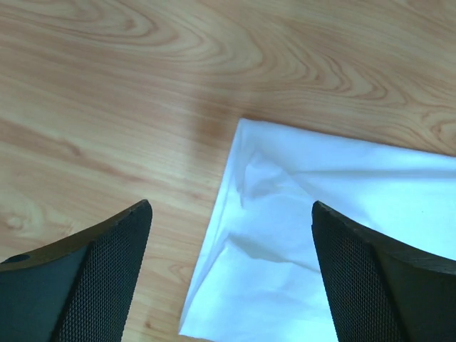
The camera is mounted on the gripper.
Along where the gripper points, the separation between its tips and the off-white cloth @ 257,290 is 0.9 cm.
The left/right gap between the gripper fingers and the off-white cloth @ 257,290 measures 2.6 cm to the right.
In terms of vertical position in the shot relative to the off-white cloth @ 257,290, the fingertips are further up.
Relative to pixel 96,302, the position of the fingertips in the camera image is higher.
